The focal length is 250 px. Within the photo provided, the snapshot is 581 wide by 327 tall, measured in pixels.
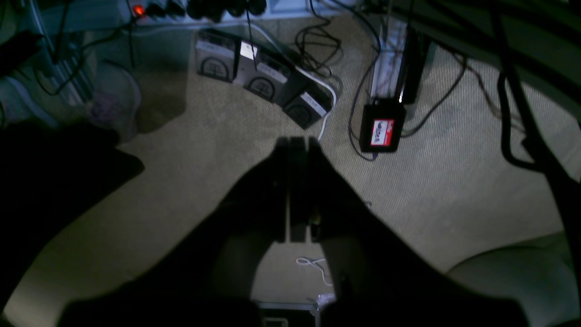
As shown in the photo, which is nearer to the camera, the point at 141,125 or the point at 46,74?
the point at 46,74

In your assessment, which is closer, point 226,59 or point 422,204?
point 226,59

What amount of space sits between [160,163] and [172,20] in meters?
0.429

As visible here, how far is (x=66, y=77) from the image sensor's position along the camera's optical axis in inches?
22.73

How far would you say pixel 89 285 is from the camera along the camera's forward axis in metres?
1.241

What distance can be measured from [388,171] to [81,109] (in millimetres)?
926

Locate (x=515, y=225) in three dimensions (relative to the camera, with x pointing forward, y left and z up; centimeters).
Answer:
(95.1, -85.9, -23.2)

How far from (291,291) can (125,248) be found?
765 mm

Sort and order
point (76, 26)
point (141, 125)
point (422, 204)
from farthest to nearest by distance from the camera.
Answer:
point (422, 204) > point (141, 125) > point (76, 26)

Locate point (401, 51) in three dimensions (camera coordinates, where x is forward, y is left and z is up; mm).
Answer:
(613, -265, 286)

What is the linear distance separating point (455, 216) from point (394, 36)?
73.5 cm

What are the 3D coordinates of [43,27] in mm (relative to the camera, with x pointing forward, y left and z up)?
(517, 542, 299)

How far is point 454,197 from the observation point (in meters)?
0.903

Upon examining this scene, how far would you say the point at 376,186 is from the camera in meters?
0.909

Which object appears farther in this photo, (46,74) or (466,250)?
(466,250)

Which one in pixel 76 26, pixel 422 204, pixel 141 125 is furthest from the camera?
pixel 422 204

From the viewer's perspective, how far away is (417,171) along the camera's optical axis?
85.2 cm

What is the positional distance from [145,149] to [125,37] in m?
0.321

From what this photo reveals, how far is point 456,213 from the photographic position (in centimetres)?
94.6

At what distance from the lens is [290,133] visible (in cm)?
71.0

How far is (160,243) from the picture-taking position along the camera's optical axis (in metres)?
1.028

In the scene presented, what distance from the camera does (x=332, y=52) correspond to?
65.4 cm

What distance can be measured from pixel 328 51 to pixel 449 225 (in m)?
0.828
